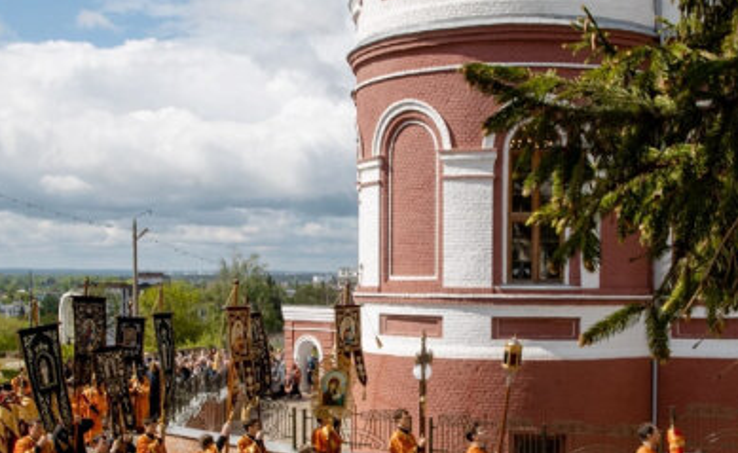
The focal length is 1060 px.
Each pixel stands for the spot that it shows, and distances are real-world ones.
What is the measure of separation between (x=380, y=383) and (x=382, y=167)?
413 centimetres

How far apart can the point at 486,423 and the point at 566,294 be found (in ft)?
8.87

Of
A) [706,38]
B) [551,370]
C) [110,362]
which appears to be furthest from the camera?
[551,370]

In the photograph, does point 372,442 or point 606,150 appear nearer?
point 606,150

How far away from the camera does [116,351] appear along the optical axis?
14.6 m

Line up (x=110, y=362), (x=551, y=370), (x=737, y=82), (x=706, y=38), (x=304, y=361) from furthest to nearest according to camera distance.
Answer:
(x=304, y=361), (x=551, y=370), (x=110, y=362), (x=706, y=38), (x=737, y=82)

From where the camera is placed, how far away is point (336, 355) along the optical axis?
1645cm

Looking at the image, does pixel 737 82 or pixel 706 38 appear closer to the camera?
pixel 737 82

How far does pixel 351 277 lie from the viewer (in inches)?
773

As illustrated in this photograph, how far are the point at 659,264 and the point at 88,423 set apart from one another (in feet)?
35.6

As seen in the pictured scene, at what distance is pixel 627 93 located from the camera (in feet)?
20.3

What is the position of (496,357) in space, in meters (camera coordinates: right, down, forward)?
(2.27, 2.35, 18.88)

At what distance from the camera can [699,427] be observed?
760 inches

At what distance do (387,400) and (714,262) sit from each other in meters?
14.3

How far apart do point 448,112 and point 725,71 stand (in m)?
13.9

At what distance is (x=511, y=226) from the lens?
63.0 feet

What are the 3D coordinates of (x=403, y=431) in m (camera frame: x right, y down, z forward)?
(0.45, 2.67, 13.65)

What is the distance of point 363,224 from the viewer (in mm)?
21118

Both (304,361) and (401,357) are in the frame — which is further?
(304,361)

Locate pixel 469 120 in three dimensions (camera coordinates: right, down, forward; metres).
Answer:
(1.81, -1.90, 19.24)

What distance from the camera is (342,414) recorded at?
15.0 metres

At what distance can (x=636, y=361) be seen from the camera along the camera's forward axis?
64.5 ft

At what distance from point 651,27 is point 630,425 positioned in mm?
7371
